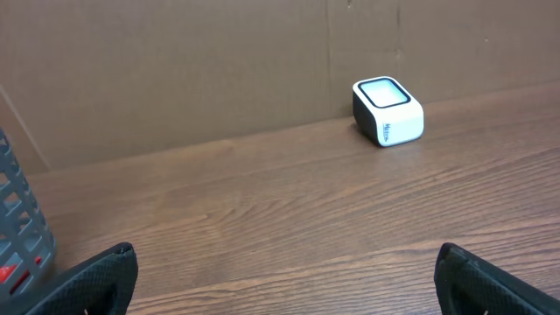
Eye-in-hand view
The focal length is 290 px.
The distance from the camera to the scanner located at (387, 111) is 0.476 m.
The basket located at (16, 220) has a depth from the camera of 0.236 m.
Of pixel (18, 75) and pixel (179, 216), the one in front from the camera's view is pixel (179, 216).
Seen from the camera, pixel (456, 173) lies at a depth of 0.405 m.
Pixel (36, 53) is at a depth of 0.517 m.
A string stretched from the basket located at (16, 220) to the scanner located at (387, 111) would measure 0.484 m.
